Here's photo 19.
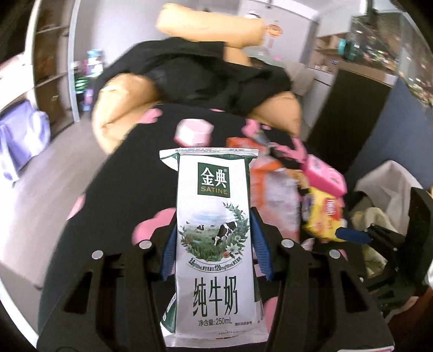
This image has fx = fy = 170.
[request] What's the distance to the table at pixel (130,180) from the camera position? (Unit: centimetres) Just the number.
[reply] 22.8
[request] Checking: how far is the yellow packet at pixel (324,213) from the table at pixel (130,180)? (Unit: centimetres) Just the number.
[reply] 32.1
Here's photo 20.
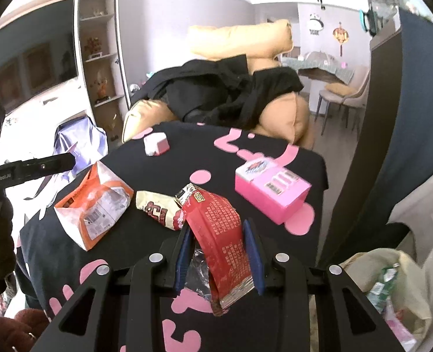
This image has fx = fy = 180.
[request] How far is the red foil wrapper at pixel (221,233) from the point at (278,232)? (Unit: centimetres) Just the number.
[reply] 17.7
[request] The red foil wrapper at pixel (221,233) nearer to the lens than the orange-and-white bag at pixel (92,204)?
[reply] yes
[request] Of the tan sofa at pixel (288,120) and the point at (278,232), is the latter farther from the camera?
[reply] no
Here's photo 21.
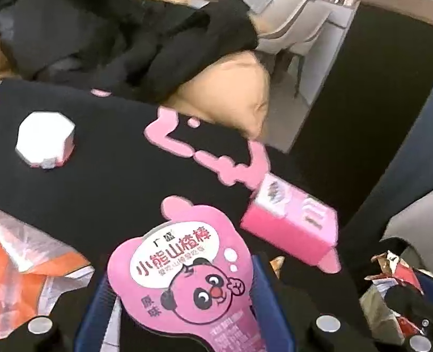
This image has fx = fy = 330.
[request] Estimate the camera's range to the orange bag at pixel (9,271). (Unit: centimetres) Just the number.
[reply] 18.4
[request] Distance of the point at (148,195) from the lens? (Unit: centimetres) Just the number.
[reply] 36.4
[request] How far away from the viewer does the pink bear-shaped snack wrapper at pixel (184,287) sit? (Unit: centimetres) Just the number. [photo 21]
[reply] 10.6
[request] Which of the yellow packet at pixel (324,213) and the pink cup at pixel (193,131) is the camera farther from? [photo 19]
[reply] pink cup
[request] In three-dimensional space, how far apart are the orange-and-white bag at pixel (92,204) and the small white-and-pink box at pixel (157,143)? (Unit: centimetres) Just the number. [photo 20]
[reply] 21.6
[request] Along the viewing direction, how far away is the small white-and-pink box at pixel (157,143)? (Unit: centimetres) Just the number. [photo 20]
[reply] 41.9
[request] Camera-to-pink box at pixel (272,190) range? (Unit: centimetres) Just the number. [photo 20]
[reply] 25.7
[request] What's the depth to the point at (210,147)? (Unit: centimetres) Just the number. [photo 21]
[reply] 51.1
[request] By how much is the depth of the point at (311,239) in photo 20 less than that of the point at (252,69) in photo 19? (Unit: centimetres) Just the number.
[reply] 33.9
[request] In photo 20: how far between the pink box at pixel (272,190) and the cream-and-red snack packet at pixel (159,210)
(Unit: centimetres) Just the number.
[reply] 16.9
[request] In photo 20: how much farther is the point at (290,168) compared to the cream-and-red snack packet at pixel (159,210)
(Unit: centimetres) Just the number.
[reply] 12.1
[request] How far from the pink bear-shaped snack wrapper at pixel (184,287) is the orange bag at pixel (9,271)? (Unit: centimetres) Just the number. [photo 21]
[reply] 15.3
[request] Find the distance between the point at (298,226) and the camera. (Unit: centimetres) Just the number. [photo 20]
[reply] 25.5
